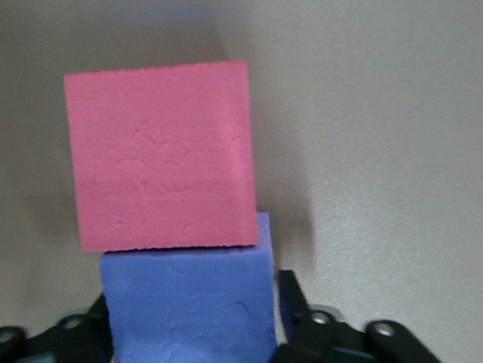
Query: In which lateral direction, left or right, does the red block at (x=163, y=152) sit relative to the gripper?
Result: Left.
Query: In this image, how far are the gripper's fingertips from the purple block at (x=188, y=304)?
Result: Approximately 51 mm.
